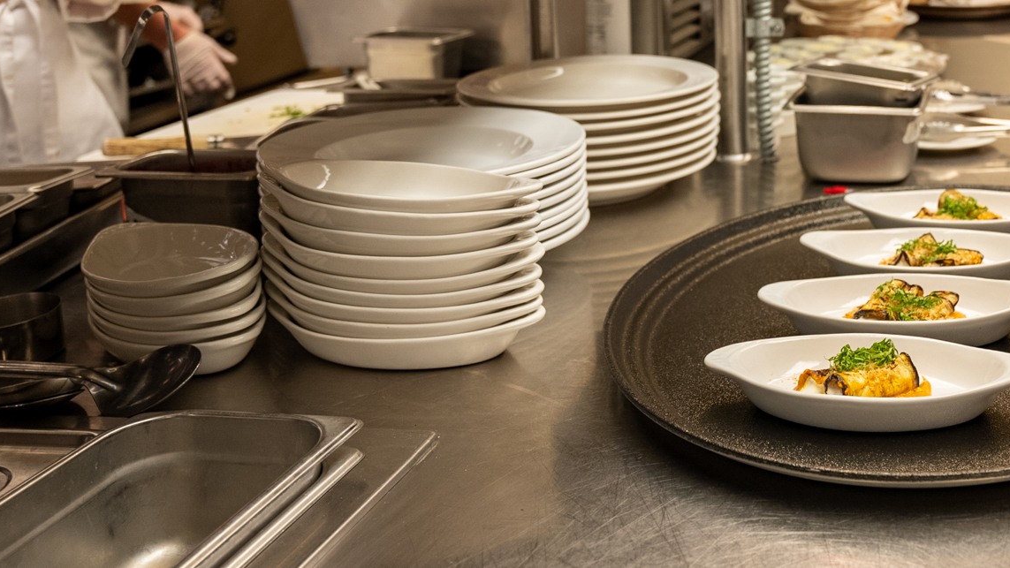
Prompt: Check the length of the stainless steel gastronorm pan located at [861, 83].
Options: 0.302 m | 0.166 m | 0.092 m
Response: 0.166 m

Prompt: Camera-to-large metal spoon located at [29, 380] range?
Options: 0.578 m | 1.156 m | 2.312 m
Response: 1.156 m

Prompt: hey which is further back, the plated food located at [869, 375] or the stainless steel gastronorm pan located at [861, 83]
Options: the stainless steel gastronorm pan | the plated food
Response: the stainless steel gastronorm pan

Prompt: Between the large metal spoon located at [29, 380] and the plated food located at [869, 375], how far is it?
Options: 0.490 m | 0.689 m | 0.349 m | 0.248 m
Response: 0.689 m

